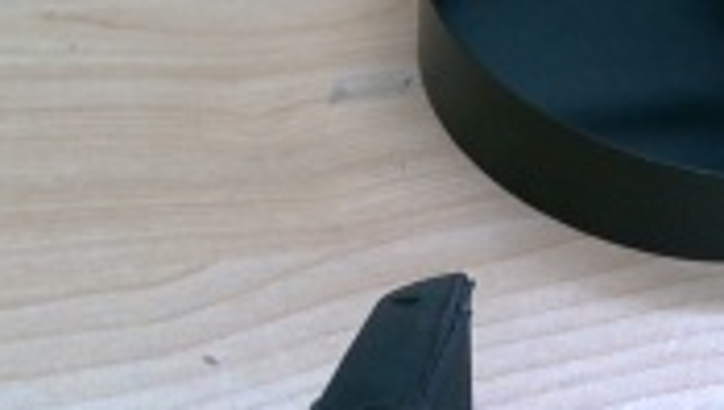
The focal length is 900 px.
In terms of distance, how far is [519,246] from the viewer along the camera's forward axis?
8.41 inches

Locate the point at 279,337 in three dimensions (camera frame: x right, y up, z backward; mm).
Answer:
(-17, -28, -198)

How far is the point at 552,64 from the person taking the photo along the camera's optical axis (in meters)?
0.26

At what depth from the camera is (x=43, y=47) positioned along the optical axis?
0.26m

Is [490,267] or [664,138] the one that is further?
[664,138]

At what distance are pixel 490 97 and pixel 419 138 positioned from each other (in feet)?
0.10

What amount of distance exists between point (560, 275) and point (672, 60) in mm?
90

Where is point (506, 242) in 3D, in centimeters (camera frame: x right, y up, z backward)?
(3.5, -0.9, -21.5)

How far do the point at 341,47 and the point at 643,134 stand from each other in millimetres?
88

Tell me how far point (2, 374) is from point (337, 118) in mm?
99

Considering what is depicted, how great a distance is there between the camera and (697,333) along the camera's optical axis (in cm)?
19.5

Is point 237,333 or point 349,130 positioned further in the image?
point 349,130

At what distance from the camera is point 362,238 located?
21.7 centimetres

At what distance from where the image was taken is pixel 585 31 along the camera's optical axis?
0.27m

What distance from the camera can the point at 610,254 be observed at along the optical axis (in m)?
0.21

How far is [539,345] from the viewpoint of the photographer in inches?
7.66

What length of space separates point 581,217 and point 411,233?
41mm

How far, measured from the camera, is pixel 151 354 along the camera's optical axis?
0.20 meters

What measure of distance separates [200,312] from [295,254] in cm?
2.5

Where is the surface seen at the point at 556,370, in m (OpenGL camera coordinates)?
(0.042, -0.036, -0.190)

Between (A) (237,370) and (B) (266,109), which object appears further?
(B) (266,109)
